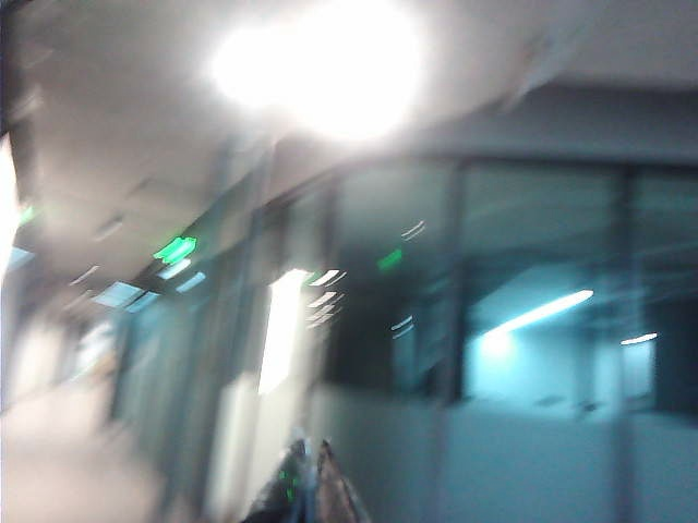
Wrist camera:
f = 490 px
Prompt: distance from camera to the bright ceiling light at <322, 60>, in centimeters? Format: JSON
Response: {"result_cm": 256.3}

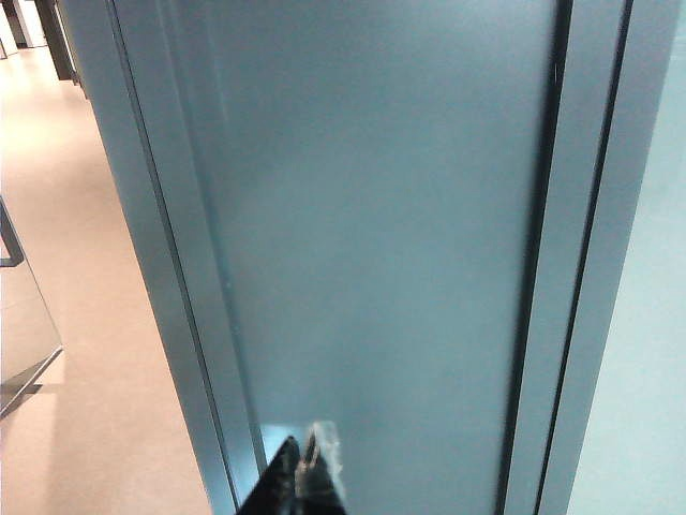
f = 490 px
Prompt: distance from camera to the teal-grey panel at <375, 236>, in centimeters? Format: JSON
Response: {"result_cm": 31.1}

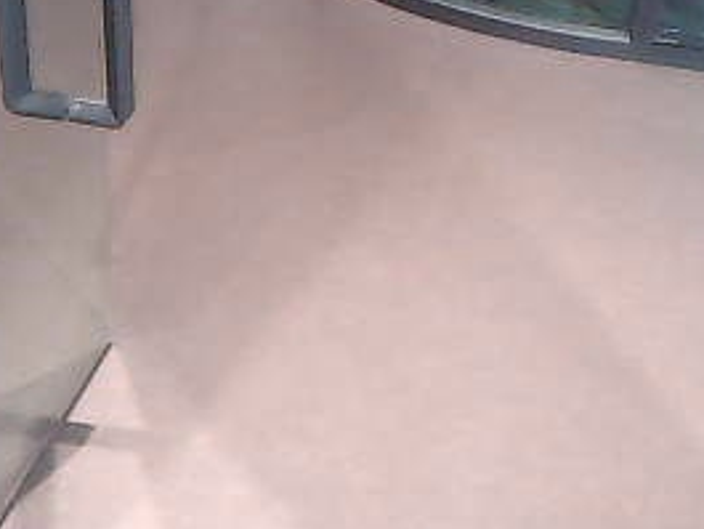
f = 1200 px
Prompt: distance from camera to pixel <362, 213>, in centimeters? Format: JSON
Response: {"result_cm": 203.7}

